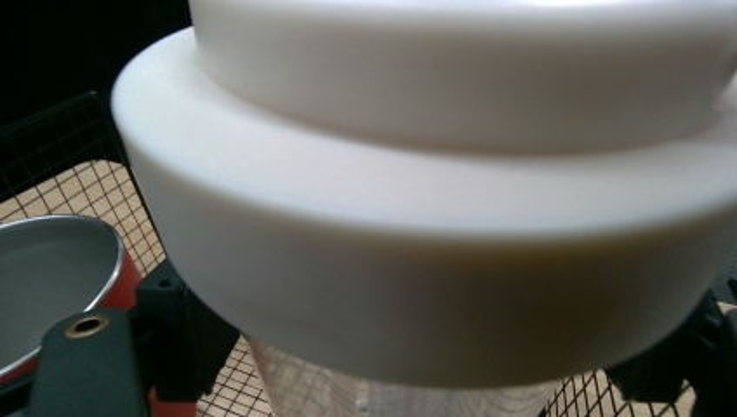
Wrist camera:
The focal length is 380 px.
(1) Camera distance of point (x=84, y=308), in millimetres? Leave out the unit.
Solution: 191
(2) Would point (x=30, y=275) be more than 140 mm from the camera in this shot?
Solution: Yes.
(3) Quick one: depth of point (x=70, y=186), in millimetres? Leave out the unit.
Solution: 465
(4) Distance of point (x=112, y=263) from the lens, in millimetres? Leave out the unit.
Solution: 178
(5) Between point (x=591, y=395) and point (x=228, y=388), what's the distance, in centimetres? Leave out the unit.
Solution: 24.2
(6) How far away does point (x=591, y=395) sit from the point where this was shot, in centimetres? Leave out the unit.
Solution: 24.8
